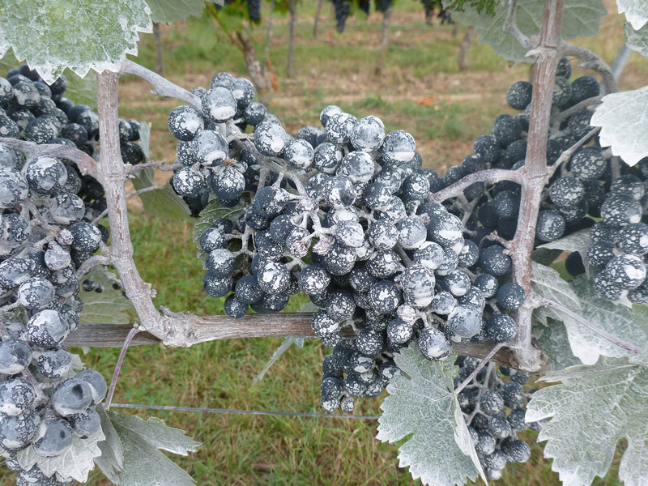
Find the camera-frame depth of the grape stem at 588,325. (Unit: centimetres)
29.2 centimetres

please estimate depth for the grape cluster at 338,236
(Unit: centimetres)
26.2 centimetres

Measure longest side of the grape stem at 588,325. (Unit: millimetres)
51 millimetres

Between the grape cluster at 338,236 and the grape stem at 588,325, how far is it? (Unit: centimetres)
11.8 centimetres

